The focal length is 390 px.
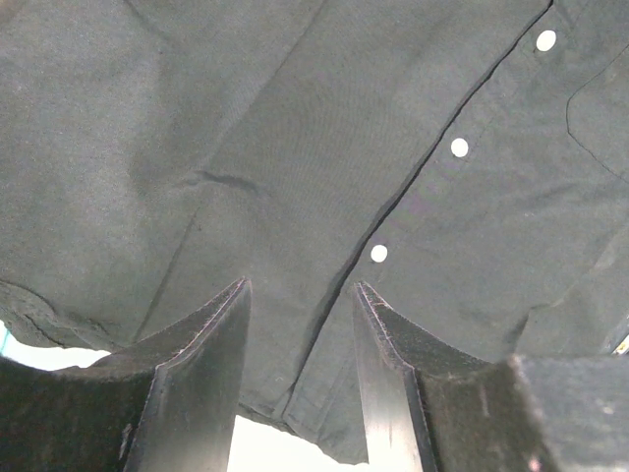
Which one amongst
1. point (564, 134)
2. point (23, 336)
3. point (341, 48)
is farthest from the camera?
point (564, 134)

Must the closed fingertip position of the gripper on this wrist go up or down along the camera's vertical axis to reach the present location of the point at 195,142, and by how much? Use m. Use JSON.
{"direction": "up", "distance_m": 0.073}

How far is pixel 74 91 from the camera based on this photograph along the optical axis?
6.35 inches

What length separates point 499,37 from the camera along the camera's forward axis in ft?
0.82

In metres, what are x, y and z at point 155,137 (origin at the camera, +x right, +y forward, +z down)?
(-0.079, 0.187, -0.051)

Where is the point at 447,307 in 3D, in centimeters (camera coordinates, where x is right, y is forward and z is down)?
(9.7, 28.5, 4.9)

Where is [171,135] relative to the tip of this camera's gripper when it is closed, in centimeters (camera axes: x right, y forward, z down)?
(-6.8, 4.6, -7.2)

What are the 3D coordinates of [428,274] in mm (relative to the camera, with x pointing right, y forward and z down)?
(80, 277, 25)

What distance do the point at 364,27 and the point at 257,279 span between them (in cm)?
16.9

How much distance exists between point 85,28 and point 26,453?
0.17 metres

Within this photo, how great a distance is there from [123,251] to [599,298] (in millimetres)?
349

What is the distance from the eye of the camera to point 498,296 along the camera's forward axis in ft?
0.95

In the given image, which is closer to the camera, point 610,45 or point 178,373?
point 178,373

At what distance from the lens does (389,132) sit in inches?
9.83

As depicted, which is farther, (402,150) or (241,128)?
(402,150)

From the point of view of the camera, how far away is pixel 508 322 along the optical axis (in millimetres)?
297

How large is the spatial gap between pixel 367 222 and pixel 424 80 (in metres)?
0.10

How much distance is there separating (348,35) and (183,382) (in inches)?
8.54

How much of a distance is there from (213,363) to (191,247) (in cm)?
14.7

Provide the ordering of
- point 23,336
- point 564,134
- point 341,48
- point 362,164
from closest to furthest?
point 23,336 < point 341,48 < point 362,164 < point 564,134

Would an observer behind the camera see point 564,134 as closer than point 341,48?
No

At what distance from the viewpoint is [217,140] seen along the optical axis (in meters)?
0.22

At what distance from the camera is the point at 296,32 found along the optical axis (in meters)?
0.21

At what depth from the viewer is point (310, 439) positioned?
0.923 feet

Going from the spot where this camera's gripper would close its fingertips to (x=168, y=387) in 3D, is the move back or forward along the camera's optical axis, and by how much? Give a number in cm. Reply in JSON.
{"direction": "back", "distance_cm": 8.0}

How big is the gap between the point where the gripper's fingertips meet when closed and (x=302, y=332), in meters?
0.13

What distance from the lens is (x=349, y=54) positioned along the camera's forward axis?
23.0cm
